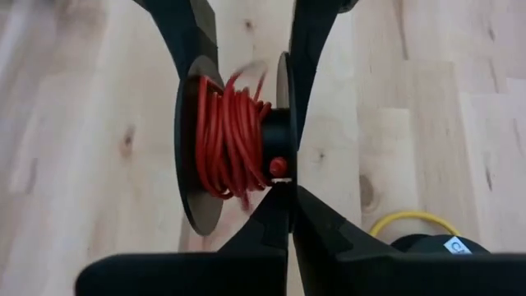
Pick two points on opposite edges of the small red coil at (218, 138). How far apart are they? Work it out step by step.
Real size: about 2.2 cm
Endpoints: (195, 139), (260, 138)
Size in pixels = sqrt((260 - 195)^2 + (139 - 138)^2) = 65 px
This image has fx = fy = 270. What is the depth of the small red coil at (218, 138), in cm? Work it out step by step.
Depth = focal length * real size / size in pixels = 270 * 2.2 / 65 = 9.1 cm
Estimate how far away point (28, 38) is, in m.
0.232
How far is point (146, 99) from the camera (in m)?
0.217
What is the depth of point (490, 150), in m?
0.208
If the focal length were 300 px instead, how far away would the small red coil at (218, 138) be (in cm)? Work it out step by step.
Depth = focal length * real size / size in pixels = 300 * 2.2 / 65 = 10.2 cm
